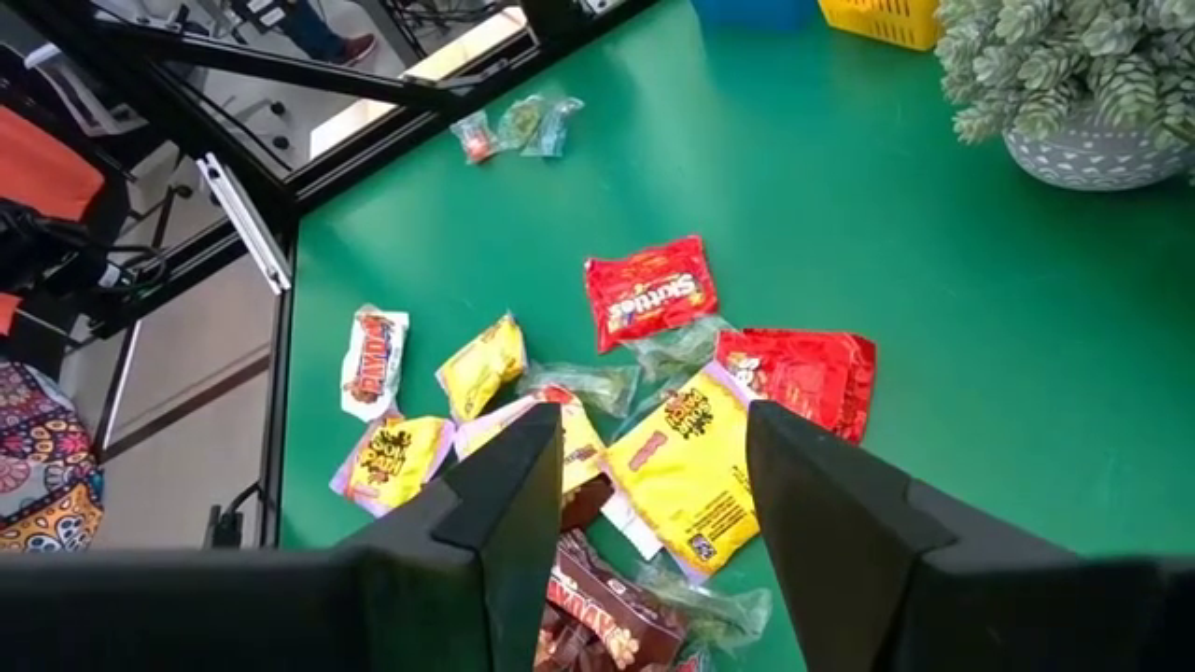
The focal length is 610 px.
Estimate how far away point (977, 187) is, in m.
0.35
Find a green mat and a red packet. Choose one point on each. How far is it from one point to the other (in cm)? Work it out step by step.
Green mat: at (971, 301), depth: about 31.5 cm
Red packet: at (652, 294), depth: about 39.3 cm
Offset across the image: about 16.1 cm
Depth offset = 39.3 - 31.5 = 7.8 cm
Distance = sqrt(offset across the image^2 + depth offset^2) = sqrt(16.1^2 + 7.8^2) = 17.9 cm
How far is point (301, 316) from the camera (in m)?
0.56
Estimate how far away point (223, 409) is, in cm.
188.6
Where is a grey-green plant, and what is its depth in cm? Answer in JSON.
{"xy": [1074, 84], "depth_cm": 26.5}
